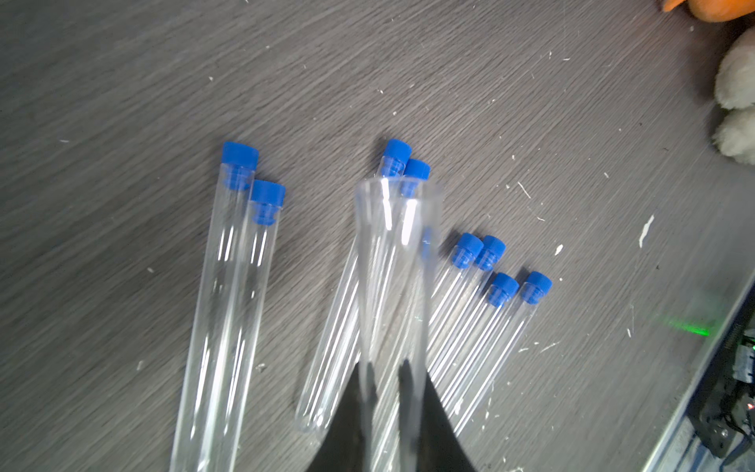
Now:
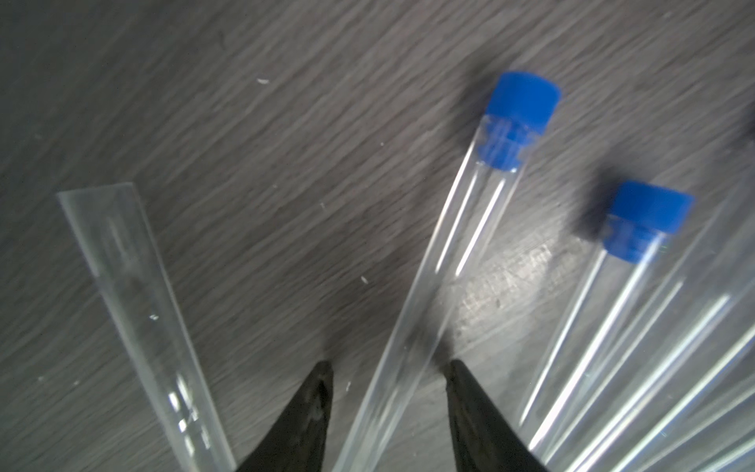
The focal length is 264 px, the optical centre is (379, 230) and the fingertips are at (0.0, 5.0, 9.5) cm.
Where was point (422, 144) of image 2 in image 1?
[188, 177]
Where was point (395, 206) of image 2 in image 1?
[172, 216]
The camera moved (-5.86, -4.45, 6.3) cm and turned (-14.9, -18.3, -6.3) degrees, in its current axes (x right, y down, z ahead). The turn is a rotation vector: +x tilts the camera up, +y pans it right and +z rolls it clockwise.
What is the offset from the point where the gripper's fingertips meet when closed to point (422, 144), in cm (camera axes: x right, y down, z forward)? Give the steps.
Same point in image 1: (188, 177)
Lens distortion: small
Corrected for the turn = (188, 177) rotated by (14.9, 18.3, 6.3) degrees = (294, 99)
Parallax in x = 294 − 422 = -128 px
Pixels from centre = 294 − 379 = -85 px
Depth = (focal length × move right − pixels from centre × move ahead) ÷ parallax = (264 × (-5.86) − (-85) × 6.3) ÷ (-128) = (-1547.04 − (-535.5)) ÷ (-128) = -1011.54 ÷ (-128) = 7.9 cm
Right of the camera ≈ 1.3 cm
Down from the camera ≈ -2.4 cm
From the fingertips = (right, down, depth) − fingertips = (1.3, -2.4, 7.9) − (0.0, 5.0, 9.5) = (1.3, -7.4, -1.6) cm
Between the fingers? no
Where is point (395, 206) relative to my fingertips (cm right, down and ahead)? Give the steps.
Same point in image 1: (172, 216)
Lens distortion: small
Corrected for the turn = (172, 216) rotated by (14.9, 18.3, 6.3) degrees = (283, 137)
Parallax in x = 283 − 395 = -112 px
Pixels from centre = 283 − 379 = -96 px
Depth = (focal length × move right − pixels from centre × move ahead) ÷ parallax = (264 × (-5.86) − (-96) × 6.3) ÷ (-112) = (-1547.04 − (-604.8)) ÷ (-112) = -942.24 ÷ (-112) = 8.4 cm
Right of the camera = (x − centre x) × depth ÷ focal length = (395 − 379) × 8.4 ÷ 264 = 0.5 cm
Down from the camera = (y − centre y) × depth ÷ focal length = (206 − 230) × 8.4 ÷ 264 = -0.8 cm
From the fingertips = (right, down, depth) − fingertips = (0.5, -0.8, 8.4) − (0.0, 5.0, 9.5) = (0.5, -5.8, -1.1) cm
Between the fingers? no
